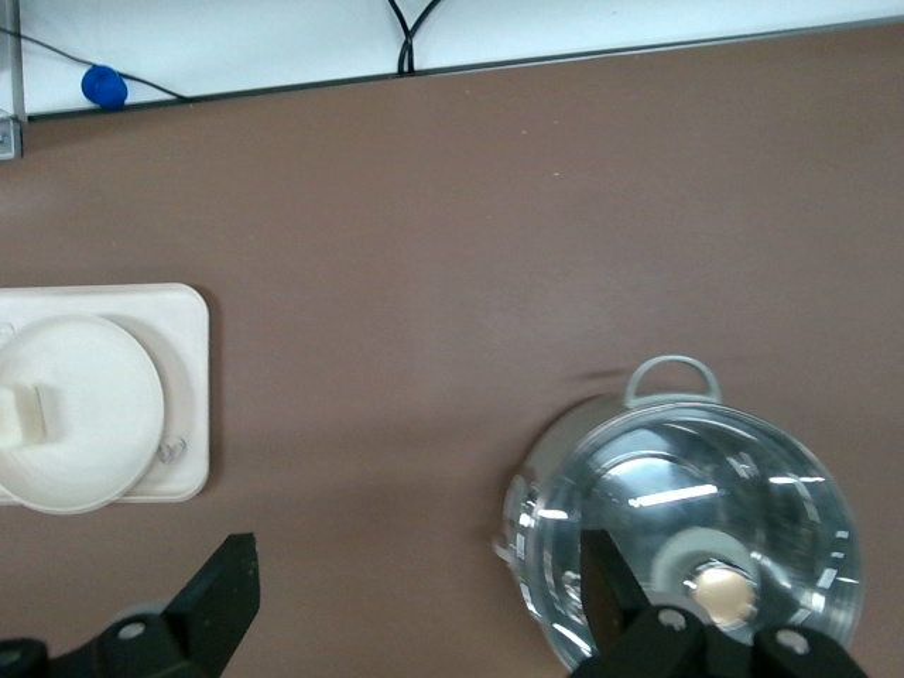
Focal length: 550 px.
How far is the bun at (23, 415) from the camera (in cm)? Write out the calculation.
Actual size ≈ 6.3 cm
Opposite edges: (23, 384), (23, 445)
Apparent size = 445 − 384 = 61 px
Depth = focal length × actual size / apparent size = 550 × 6.3 / 61 = 56.8 cm
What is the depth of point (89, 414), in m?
0.56
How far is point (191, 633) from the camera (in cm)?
11.3
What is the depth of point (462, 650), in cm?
54.1
